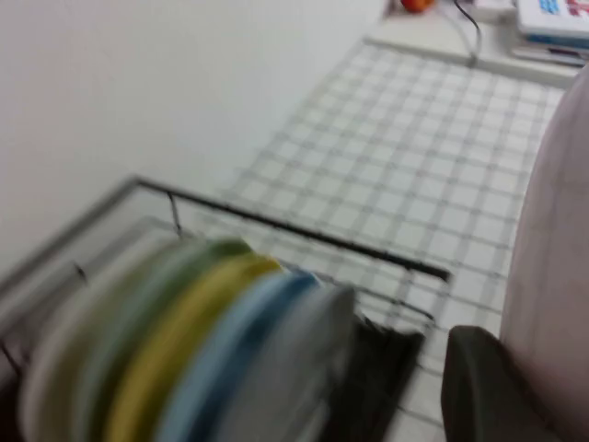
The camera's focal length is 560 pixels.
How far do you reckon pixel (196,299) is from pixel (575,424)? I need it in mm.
Somewhere around 253 millimeters.

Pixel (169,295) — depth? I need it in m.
Approximately 0.329 meters.

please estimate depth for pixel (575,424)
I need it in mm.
Around 96 millimeters.

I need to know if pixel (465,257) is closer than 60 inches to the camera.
Yes.

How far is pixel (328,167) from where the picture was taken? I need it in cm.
Somewhere near 73.5 centimeters.

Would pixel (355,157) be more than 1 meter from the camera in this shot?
No.

